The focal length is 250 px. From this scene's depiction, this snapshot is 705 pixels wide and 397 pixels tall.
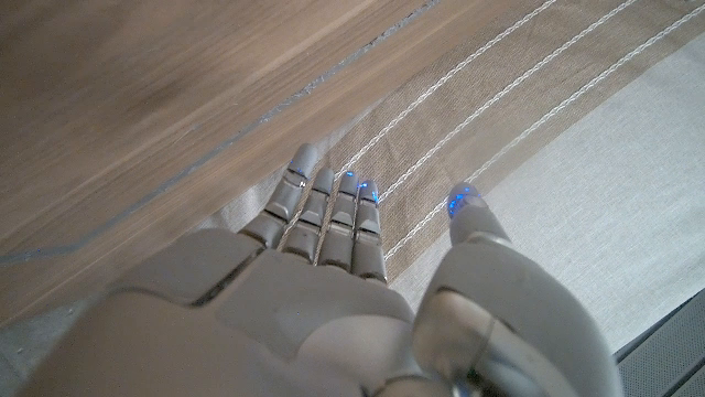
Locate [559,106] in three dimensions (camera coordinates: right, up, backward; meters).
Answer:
(0.481, 0.221, -0.585)

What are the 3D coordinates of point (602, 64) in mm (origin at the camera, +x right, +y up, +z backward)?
(580, 312, -583)

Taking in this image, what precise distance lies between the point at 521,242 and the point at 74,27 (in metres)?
0.72

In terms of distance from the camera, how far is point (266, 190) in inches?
21.90

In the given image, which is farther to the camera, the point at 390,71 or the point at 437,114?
the point at 437,114

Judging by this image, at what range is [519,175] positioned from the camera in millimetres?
585

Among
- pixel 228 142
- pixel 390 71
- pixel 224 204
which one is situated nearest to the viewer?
pixel 228 142

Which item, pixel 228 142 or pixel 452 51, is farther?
pixel 452 51

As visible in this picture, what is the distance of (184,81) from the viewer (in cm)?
18.2

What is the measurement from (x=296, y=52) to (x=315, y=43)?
20 millimetres

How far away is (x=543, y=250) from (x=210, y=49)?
71.0 cm

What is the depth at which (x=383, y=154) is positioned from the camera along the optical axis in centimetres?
57.4

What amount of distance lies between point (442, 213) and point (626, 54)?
0.56 m

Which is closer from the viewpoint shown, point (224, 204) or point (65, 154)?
point (65, 154)

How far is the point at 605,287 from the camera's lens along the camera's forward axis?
0.58 meters

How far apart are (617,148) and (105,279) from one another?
1.16 m

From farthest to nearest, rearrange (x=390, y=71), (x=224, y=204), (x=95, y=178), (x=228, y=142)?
(x=224, y=204) → (x=390, y=71) → (x=228, y=142) → (x=95, y=178)

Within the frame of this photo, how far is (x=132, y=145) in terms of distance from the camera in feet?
0.69

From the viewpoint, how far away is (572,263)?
584mm

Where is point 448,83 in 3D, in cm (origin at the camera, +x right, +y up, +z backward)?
(21.7, 27.0, -58.0)

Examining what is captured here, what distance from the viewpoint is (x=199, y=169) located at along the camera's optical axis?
32.2 cm

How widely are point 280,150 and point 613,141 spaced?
0.76 meters

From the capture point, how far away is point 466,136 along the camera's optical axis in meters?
0.58
